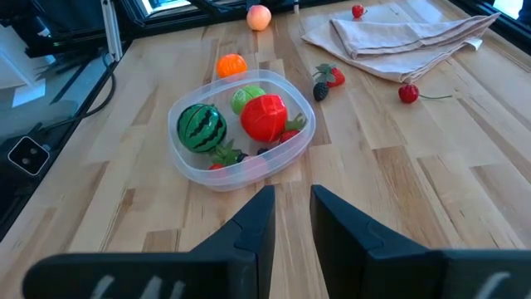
<question>With image rows numbered from the top starting at zero, is the row number of the strawberry at (330, 75) smaller than that of the striped melon?</question>
<answer>yes</answer>
<question>Which side of the photo is the red cherry at (358, 15) not on, right or left?</question>
<answer>left</answer>
<question>Reading the image from its left edge, does the dark berry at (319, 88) come later than the striped melon?</question>
<answer>yes</answer>
<question>After a horizontal mirror of the image, is the red cherry at (358, 15) found to the right or left of the striped melon?</question>
<answer>left</answer>
<question>Does reaching the red cherry at (358, 15) with the camera take a longer move than reaching the striped melon?</question>
<answer>yes</answer>
